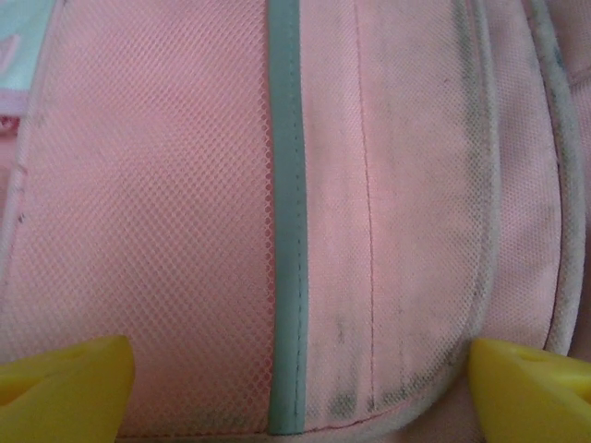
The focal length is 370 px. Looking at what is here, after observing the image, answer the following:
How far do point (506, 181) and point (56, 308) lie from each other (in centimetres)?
13.9

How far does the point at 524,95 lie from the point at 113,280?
0.448 ft

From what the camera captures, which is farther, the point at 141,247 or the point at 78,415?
the point at 141,247

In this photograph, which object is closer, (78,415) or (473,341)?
(78,415)

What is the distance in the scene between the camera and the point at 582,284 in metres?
0.105

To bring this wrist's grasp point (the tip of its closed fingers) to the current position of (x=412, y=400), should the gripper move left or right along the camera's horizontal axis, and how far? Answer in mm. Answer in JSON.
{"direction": "right", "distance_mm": 31}

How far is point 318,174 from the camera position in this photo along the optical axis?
0.108 metres

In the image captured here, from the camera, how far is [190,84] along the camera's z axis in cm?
11.5

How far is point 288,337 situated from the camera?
97 mm

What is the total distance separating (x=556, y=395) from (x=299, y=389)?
0.188ft

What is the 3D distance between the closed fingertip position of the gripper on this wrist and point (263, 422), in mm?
22

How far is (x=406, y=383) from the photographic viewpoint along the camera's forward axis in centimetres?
10.0

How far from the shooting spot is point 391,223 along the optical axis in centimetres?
10.8

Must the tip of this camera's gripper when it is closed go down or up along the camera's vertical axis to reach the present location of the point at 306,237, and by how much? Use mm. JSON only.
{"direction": "up", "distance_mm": 30}

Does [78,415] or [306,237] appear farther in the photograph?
[306,237]

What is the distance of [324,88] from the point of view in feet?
0.361

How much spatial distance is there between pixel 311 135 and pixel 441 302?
0.201 ft

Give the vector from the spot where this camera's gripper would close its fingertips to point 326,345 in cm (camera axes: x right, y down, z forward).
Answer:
(0.8, -0.1, 0.6)

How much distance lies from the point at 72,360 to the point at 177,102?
0.079 m

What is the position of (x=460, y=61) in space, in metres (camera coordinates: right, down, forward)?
(0.052, -0.051, 0.114)

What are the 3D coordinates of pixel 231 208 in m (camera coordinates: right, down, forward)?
(-0.018, -0.005, 0.106)

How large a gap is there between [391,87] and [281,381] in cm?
9.2

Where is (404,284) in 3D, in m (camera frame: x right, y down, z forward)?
(0.032, 0.018, 0.105)

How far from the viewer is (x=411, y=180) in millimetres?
110

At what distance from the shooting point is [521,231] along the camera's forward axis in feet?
0.352
